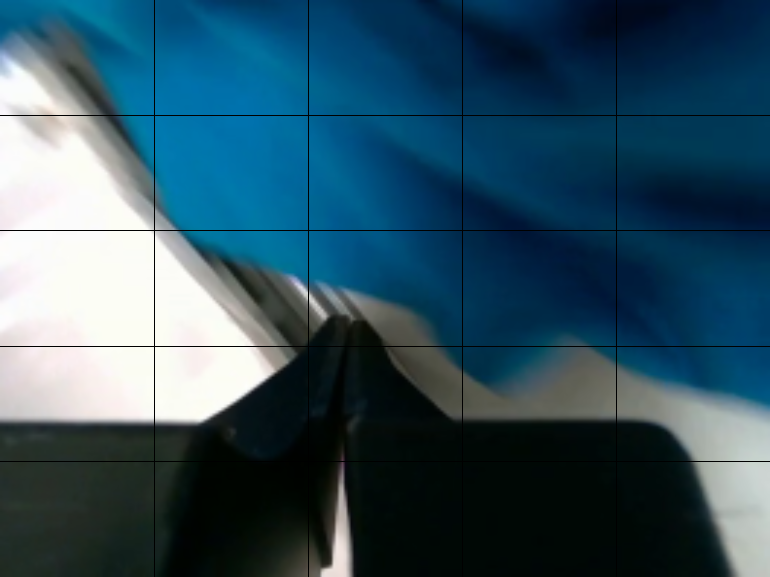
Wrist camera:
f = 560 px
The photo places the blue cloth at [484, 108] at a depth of 90mm.
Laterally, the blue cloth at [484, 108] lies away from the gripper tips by 25mm right.
